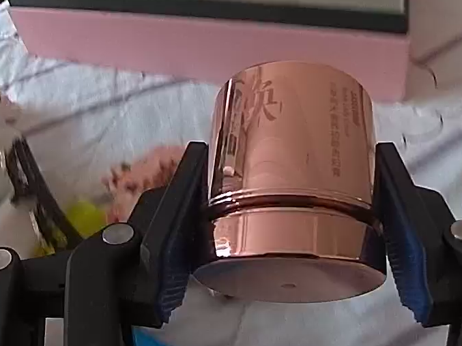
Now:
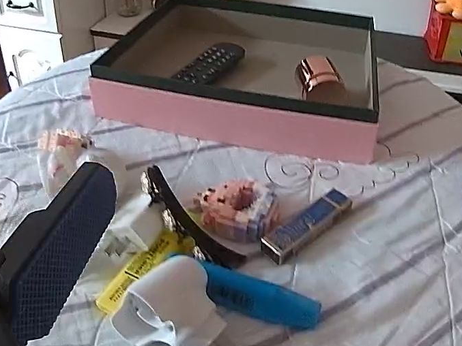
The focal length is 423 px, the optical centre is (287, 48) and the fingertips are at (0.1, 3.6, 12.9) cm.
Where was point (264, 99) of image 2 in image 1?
[233, 7]
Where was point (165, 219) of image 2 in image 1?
[33, 225]
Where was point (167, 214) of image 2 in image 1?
[36, 217]
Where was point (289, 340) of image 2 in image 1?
out of view
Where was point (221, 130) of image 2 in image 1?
[173, 59]
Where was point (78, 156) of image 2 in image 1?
out of view
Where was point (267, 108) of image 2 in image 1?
[234, 22]
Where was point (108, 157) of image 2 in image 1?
[22, 115]
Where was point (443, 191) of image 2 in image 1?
out of view
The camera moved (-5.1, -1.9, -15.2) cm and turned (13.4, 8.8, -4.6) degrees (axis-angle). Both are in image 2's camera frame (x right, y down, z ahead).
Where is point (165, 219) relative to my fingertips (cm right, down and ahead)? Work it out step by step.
Match in image 1: (33, 225)
Lens distortion: too large to triangulate
Estimated depth ≈ 25.5 cm
Right of the camera ≈ -8.1 cm
Down from the camera ≈ 11.3 cm
Offset = (right, down, depth) − fingertips = (-8.1, 11.3, 25.5) − (0.1, 3.6, 12.9) = (-8.2, 7.7, 12.6) cm
Between the fingers? no
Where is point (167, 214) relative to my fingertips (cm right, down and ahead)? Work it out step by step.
Match in image 1: (36, 217)
Lens distortion: too large to triangulate
Estimated depth ≈ 25.6 cm
Right of the camera ≈ -8.0 cm
Down from the camera ≈ 11.0 cm
Offset = (right, down, depth) − fingertips = (-8.0, 11.0, 25.6) − (0.1, 3.6, 12.9) = (-8.1, 7.4, 12.7) cm
Between the fingers? no
